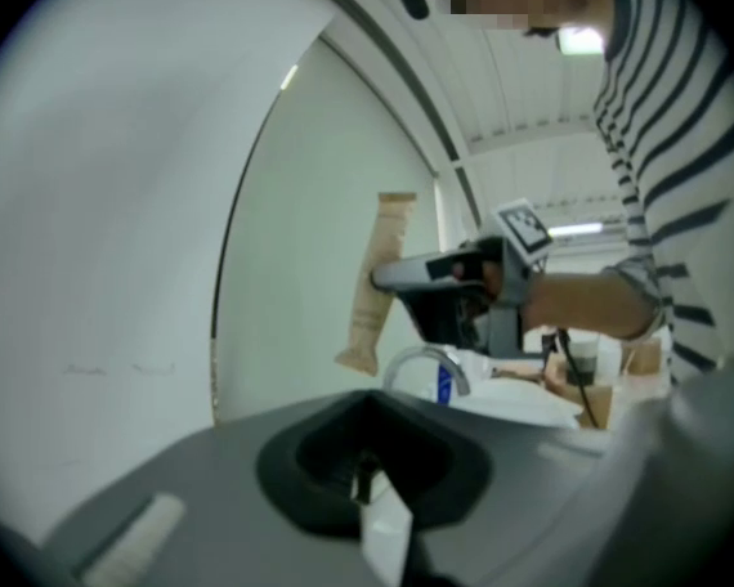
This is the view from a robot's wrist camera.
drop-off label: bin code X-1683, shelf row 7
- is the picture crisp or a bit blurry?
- a bit blurry
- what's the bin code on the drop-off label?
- the bin code is X-1683.
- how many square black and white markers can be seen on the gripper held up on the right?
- one
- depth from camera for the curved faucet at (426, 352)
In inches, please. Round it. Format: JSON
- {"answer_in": 12}
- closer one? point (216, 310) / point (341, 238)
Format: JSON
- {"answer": "point (216, 310)"}
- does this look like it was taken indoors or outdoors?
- indoors
